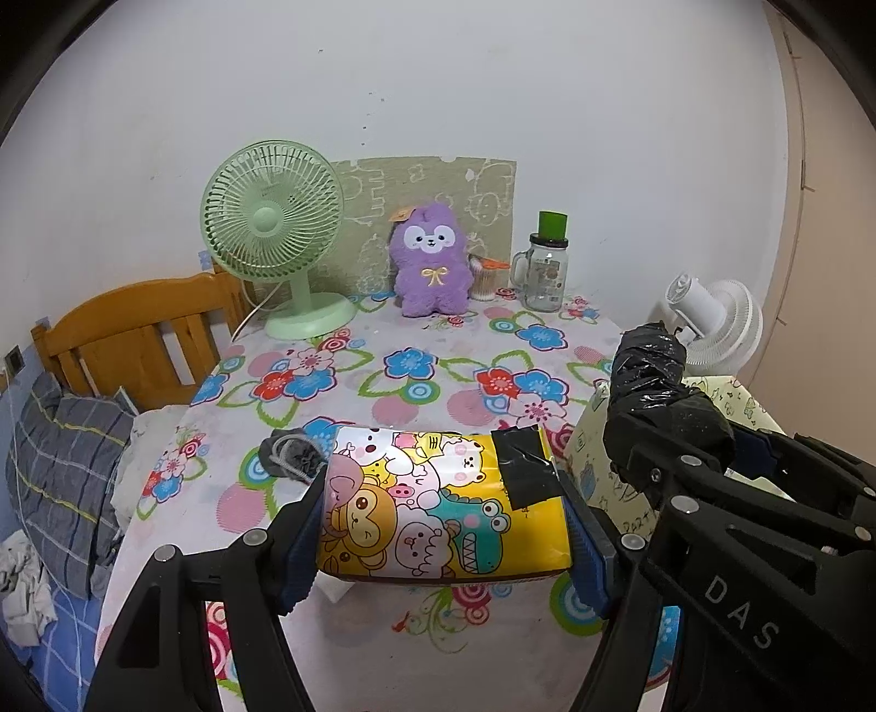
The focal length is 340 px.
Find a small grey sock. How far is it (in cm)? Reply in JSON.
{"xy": [292, 457], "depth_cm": 27.4}
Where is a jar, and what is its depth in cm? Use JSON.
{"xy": [544, 273], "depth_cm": 56.5}
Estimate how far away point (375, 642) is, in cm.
17.6
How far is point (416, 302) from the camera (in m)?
0.564
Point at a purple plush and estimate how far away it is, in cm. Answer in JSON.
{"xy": [432, 263], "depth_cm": 55.0}
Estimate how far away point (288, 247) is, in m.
0.407
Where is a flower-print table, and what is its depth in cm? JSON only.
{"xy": [438, 395], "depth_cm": 40.1}
